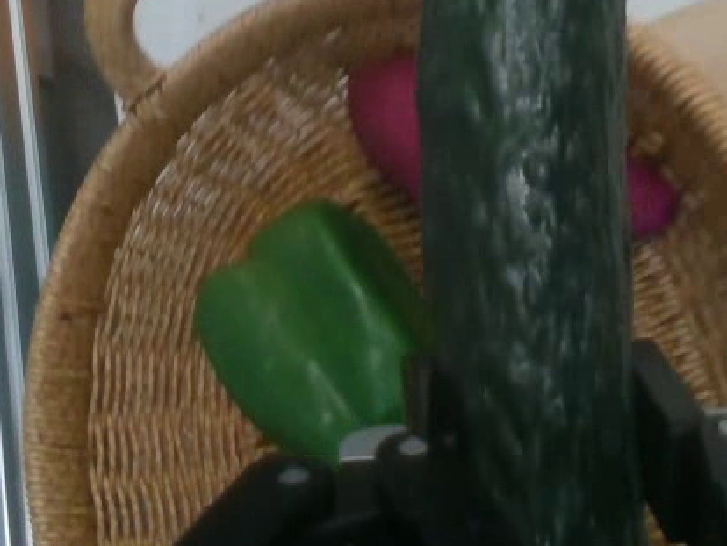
**Give me the depth of the spot at x=264, y=517. Give it in mm. Roughly is fine. Number only.**
124

**Do you have the dark green cucumber in sight?**
Yes

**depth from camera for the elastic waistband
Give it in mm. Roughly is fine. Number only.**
Not found

**Does this frame include the green pepper?**
Yes

